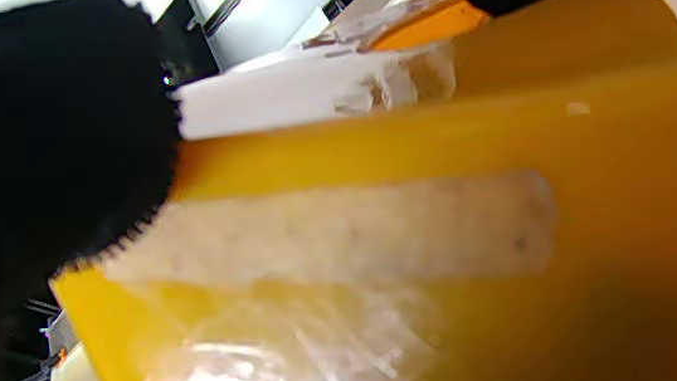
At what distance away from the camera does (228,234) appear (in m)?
0.075

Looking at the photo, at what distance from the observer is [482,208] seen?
0.059m

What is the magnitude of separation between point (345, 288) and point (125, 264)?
30 millimetres

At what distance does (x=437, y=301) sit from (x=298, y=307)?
0.016 metres

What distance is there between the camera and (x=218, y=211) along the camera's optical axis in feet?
0.247

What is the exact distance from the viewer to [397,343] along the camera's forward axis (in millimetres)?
68

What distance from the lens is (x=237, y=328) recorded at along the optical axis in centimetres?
8.0

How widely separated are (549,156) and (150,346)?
0.188 ft

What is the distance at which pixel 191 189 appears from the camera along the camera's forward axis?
76mm

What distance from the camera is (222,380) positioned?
0.084m

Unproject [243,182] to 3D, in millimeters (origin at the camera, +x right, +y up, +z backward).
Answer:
(-9, 0, -72)

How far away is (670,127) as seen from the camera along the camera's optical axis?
5.0cm

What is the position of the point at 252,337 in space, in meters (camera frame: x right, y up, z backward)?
(-0.009, -0.017, -0.079)

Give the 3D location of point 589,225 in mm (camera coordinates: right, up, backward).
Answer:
(21, -3, -55)

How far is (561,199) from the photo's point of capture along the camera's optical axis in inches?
2.19
